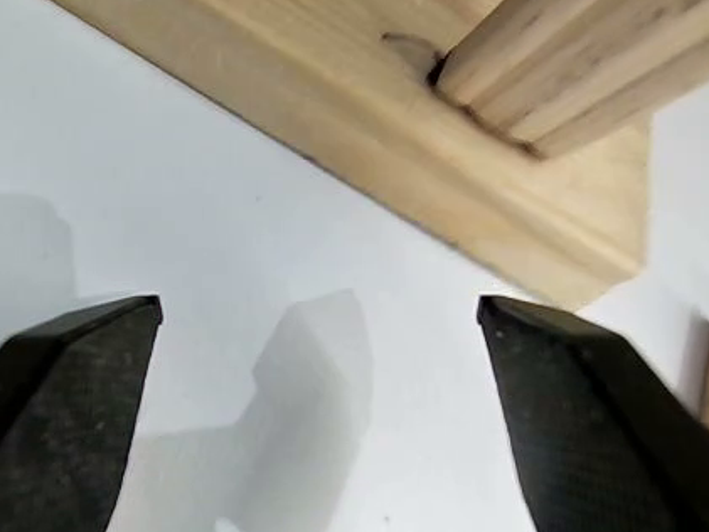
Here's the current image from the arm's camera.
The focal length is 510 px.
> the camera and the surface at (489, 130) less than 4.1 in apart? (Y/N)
N
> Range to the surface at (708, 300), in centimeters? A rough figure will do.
Looks like 19 cm.
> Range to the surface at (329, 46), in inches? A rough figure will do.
5 in, roughly.
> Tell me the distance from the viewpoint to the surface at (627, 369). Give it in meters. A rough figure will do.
0.07 m or so.
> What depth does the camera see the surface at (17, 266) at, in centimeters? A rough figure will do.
Its depth is about 10 cm.
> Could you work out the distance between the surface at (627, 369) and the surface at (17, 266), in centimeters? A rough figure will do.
They're about 11 cm apart.
